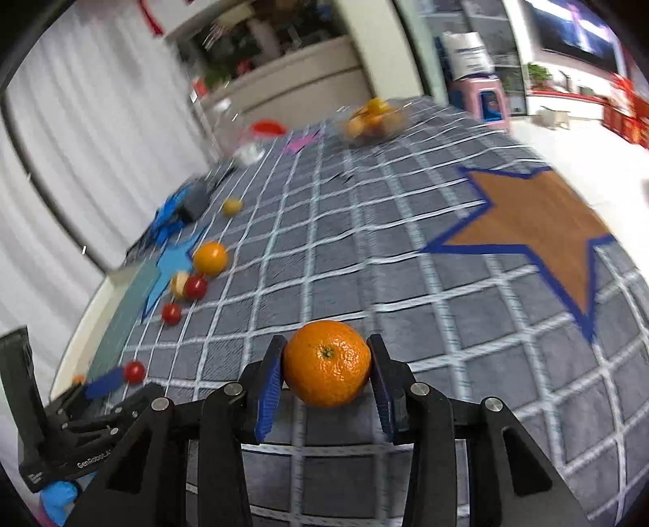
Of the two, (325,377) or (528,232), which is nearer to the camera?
(325,377)

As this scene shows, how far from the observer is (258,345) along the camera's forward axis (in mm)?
160

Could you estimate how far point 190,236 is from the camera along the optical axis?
0.344m

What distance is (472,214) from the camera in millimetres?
164

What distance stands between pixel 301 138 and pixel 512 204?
1.489 feet

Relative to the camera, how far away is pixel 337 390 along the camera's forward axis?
0.091 m

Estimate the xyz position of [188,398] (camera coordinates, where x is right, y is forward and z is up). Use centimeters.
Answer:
(-10.2, 14.8, -9.0)

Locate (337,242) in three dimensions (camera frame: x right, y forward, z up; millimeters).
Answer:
(8, 200, 27)

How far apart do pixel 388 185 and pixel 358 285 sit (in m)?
0.123

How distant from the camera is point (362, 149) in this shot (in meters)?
0.316

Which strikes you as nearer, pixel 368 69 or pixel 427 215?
pixel 427 215

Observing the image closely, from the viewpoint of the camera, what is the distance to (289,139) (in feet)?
1.698

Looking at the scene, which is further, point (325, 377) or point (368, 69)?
point (368, 69)

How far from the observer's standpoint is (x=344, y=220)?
8.49 inches

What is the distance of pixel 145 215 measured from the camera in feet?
2.734

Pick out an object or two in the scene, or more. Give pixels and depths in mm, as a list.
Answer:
- round orange mandarin (327, 364): 93 mm

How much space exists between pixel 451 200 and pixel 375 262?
0.292 feet

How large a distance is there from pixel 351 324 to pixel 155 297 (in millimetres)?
265
